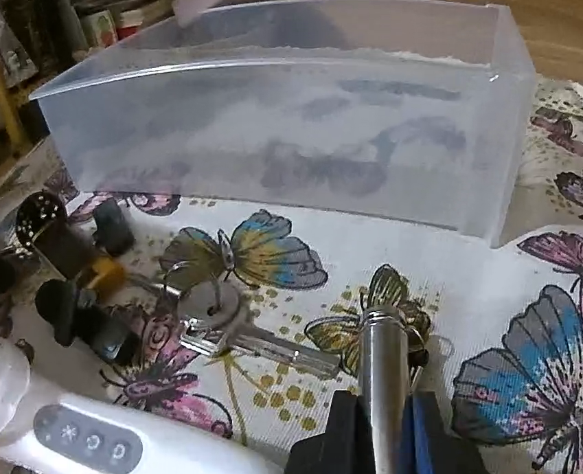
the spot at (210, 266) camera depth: 18 centimeters.
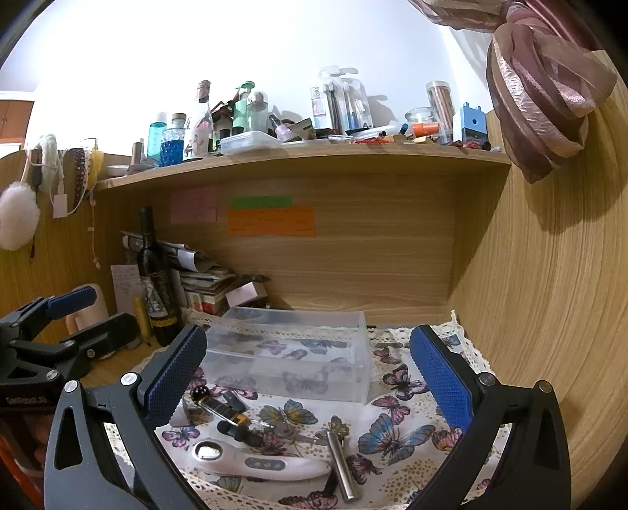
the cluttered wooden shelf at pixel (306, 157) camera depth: 29 centimeters.
